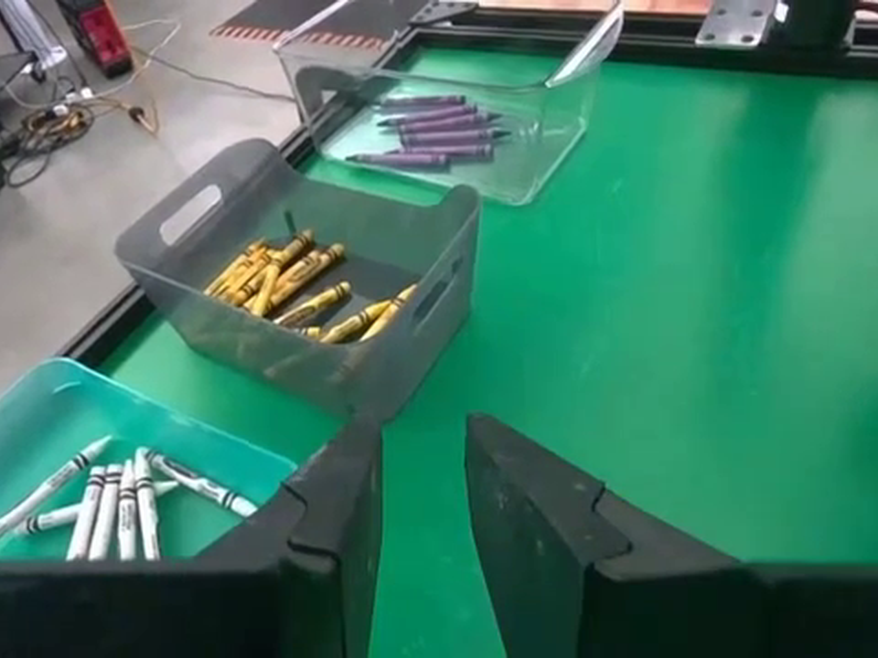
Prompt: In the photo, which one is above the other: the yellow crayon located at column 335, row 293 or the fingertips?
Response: the yellow crayon located at column 335, row 293

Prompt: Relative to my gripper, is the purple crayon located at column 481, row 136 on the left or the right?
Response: right

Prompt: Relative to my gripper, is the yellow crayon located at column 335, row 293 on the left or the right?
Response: left

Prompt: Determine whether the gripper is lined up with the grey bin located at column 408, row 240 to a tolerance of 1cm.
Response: nope

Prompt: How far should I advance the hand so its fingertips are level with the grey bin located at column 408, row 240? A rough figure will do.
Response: approx. 30cm

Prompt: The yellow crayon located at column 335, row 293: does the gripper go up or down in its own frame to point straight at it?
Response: down

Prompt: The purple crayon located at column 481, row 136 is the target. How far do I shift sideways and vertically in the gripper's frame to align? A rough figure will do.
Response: right 7cm, then up 4cm

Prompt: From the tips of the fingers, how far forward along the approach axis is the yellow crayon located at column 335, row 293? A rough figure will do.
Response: approx. 29cm

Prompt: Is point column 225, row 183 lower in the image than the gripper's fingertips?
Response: nope

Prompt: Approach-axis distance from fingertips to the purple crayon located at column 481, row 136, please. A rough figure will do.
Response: approx. 36cm

